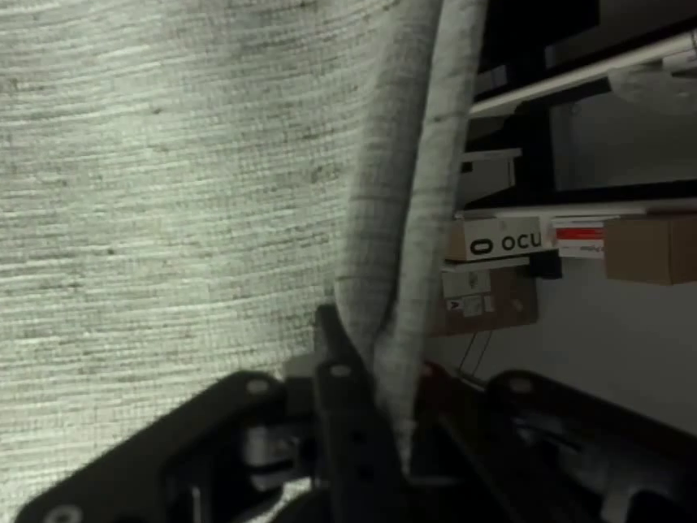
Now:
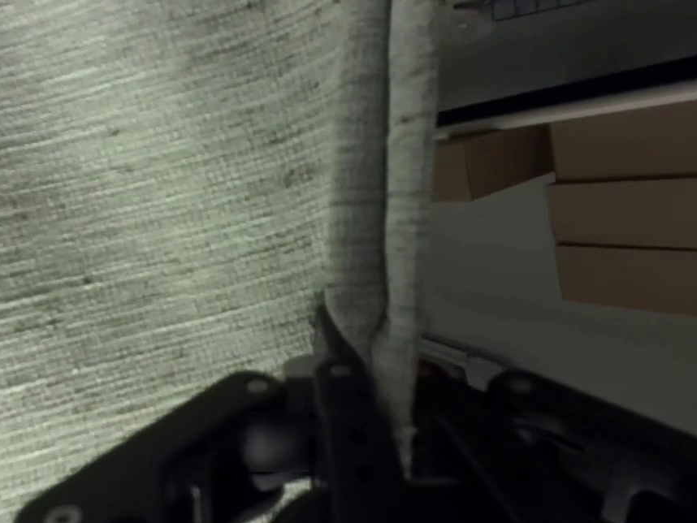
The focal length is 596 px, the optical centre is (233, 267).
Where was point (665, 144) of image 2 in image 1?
out of view
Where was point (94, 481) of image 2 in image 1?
on the gripper
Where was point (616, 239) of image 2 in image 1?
out of view
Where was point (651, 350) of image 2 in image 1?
out of view
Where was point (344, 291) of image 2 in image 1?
moved
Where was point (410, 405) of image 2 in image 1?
on the gripper
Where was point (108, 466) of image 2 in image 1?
on the gripper
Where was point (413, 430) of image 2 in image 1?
on the gripper
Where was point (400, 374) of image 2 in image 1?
on the gripper
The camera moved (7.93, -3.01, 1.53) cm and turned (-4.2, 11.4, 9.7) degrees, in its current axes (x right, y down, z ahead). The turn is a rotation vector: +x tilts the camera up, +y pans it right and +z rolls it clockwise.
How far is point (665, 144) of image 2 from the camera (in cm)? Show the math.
Match in image 1: out of view, so can't triangulate
Depth by eye ≈ 93.3 cm
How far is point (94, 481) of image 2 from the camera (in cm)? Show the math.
Match in image 1: it moves with the camera, so can't triangulate
Depth by eye ≈ 9.4 cm
